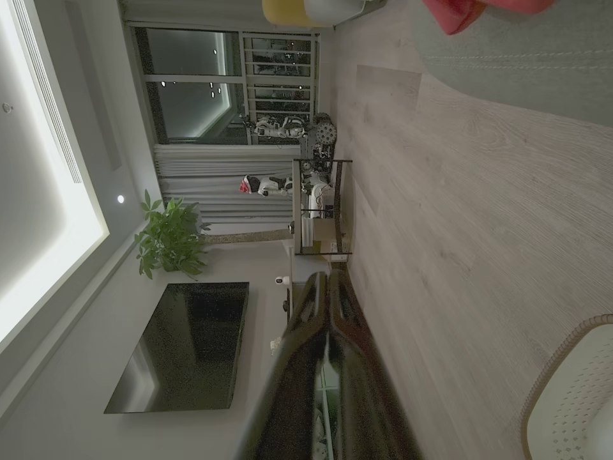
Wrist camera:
> Camera distance of the point at (x=383, y=50) in meters? Leave out the unit.
1.54
> I need the actual distance from the point at (x=233, y=288) to the point at (x=71, y=443), not the on-screen one. Use meters. Leave out the unit.
1.40
> Which one's nearer, the point at (x=117, y=242) or the point at (x=71, y=443)?
point at (x=71, y=443)
